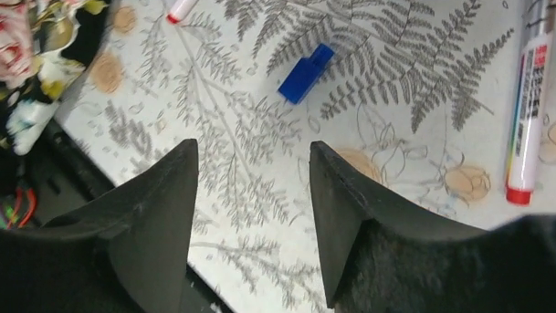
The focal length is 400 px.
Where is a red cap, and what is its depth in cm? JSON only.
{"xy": [519, 197], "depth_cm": 16.7}
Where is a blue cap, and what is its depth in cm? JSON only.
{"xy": [307, 72], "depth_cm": 19.9}
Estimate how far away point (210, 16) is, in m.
0.232
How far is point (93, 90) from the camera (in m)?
0.278
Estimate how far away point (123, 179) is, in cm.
27.5
